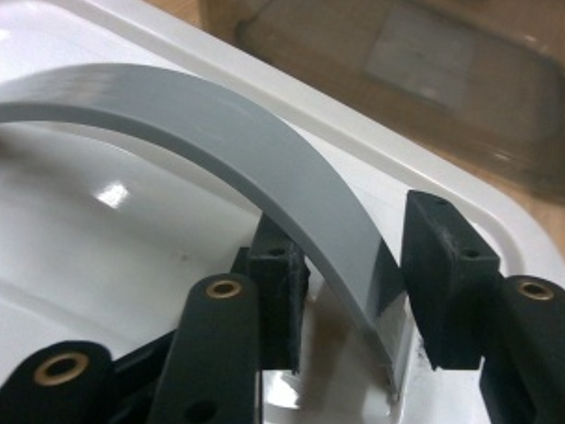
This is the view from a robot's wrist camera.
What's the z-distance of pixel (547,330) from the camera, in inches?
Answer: 2.3 in, roughly.
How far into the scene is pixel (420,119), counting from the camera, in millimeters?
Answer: Looks like 184 mm.
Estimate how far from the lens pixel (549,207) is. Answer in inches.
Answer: Estimated at 6.6 in.
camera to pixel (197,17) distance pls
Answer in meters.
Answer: Estimated at 0.200 m.
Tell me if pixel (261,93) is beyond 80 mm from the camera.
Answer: Yep
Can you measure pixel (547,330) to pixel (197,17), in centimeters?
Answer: Just about 19.8 cm.
